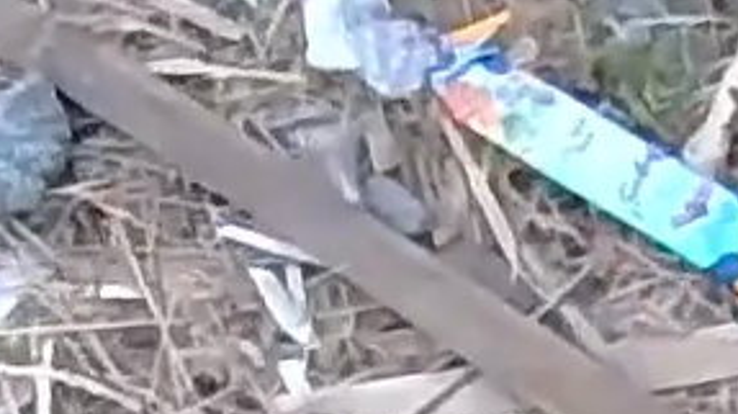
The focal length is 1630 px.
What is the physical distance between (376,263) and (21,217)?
0.129 m

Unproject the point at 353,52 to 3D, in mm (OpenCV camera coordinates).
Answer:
(-6, -56, 591)

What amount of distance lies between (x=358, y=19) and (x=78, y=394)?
0.172 m

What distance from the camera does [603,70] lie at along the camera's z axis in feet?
1.982

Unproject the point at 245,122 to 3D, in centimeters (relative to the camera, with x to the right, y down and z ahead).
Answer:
(-4.5, -3.1, 59.4)

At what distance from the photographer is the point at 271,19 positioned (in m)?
0.622

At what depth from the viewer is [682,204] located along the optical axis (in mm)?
571

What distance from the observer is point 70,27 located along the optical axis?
60.8 cm

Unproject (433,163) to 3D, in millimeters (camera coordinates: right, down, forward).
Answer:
(23, -16, 591)

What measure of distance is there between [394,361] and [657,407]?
0.089 metres

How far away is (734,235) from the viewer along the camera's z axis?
0.566m

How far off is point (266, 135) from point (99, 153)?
0.204ft

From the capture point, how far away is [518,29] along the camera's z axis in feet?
2.013

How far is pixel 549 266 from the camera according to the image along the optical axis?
56.8 centimetres

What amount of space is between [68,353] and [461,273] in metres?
0.135

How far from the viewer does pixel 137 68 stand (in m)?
0.599

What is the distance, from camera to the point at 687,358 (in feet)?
1.830

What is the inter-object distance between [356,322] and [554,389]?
71 mm
